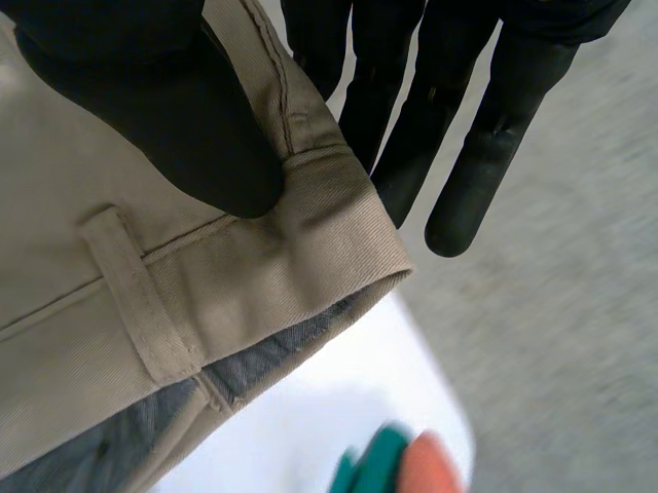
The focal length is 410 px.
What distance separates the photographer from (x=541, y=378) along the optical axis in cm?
60.8

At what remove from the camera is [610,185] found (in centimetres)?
51.7

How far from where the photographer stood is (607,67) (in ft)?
1.616

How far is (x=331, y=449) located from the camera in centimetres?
38.2

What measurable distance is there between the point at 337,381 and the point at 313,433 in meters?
0.075

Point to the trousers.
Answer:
(155, 309)

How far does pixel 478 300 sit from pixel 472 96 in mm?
302

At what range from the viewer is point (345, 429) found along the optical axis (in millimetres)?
412

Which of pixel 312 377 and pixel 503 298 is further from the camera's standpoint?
pixel 503 298

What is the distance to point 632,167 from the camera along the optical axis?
1.651ft

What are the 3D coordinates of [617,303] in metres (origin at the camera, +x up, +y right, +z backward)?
(-0.082, 0.395, -0.543)

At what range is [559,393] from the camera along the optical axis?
601 mm

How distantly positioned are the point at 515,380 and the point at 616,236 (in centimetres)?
25.8

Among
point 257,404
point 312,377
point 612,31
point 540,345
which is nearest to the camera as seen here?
point 257,404

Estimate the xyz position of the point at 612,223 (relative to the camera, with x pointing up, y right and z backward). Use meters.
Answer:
(0.026, 0.376, -0.526)

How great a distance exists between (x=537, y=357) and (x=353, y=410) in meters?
0.332

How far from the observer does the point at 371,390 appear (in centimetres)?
48.2

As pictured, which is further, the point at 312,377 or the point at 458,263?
the point at 458,263
